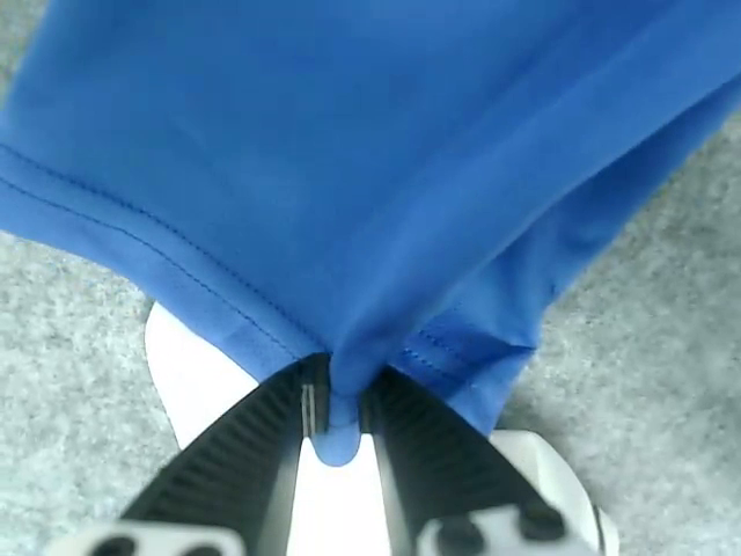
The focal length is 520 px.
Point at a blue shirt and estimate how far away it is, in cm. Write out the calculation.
Pixel: (347, 173)
Edges: (12, 232), (617, 232)
Apparent size = 617 - 12 = 605 px
True size ≈ 15.4 cm
Distance from the camera = focal length · true size / apparent size = 520 · 15.4 / 605 = 13.2 cm
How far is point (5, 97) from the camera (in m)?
0.122
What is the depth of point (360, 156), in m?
0.131
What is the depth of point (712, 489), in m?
0.207
